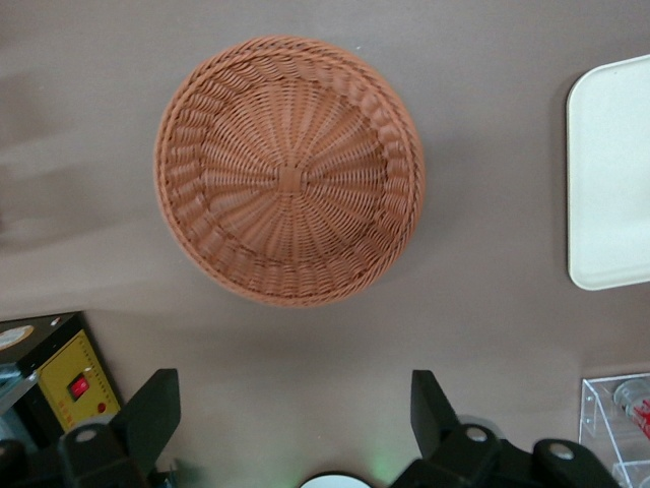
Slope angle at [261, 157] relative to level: 1 degree
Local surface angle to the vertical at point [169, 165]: 34 degrees
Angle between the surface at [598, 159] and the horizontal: 0 degrees
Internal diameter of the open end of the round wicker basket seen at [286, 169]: 27 cm
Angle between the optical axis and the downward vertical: 22 degrees
